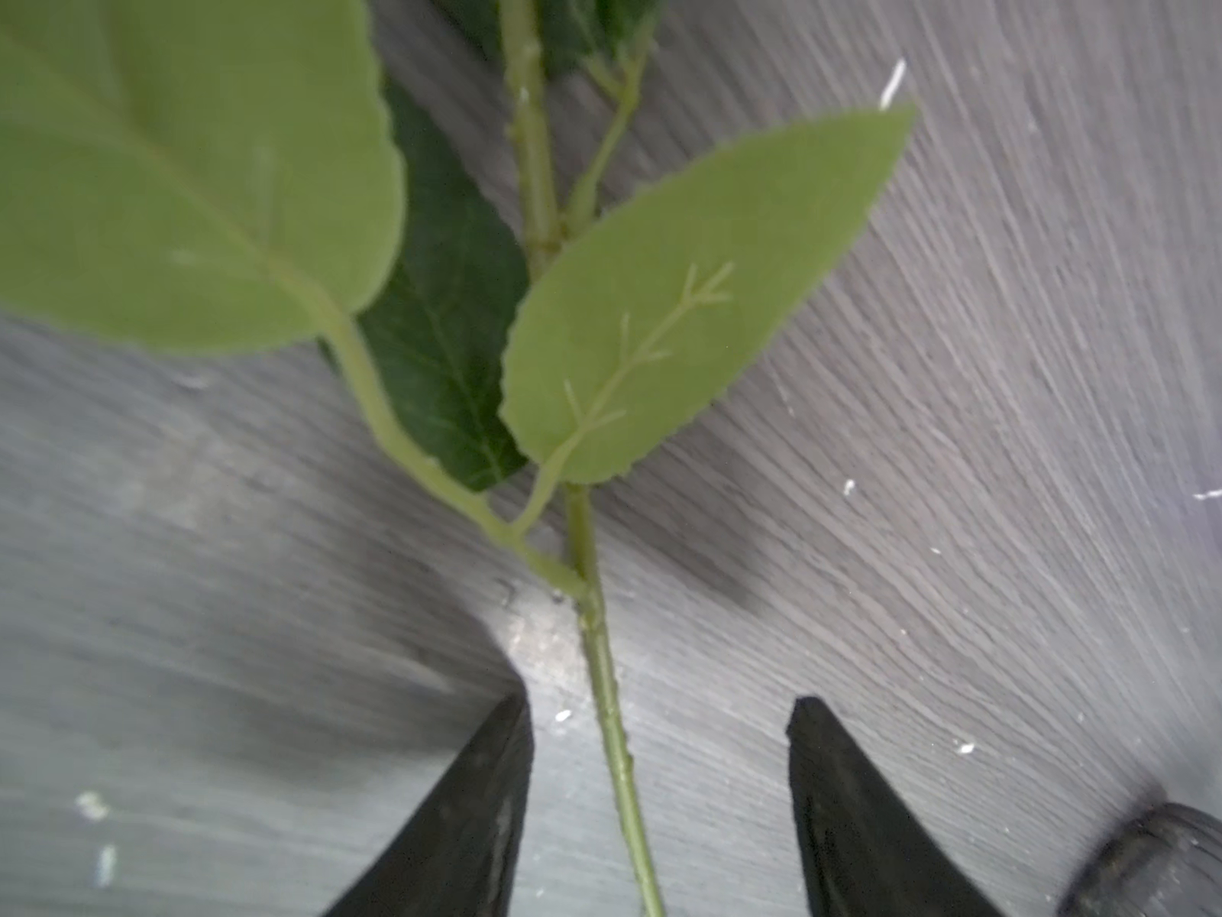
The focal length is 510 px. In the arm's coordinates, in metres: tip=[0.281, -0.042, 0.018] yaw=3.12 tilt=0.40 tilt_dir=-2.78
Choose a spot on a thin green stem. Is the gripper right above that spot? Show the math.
Thin green stem: pixel (632, 838)
Going straight down, the gripper lands at: (627, 688)
Gap right in the picture ≈ 0.001 m
Gap up in the picture ≈ -0.039 m
Picture right, in the arm's axes = (cos(yaw), sin(yaw)) = (cos(3.12), sin(3.12)) = (-1.000, 0.022)
Picture up, in the arm's axes = (-sin(yaw), cos(yaw)) = (-0.022, -1.000)
Move = gap right × picture right + gap up × picture up = 0.001 × (-1.000, 0.022) + (-0.039) × (-0.022, -1.000) = (0.000, 0.039) m
New position = tip + move = (0.281, -0.042) + (0.000, 0.039) = (0.281, -0.003) m
Distance to move = √(0.000² + 0.039²) = 0.039 m
Lined up (within 0.02 m)? 0.039 ≥ 0.02, so no
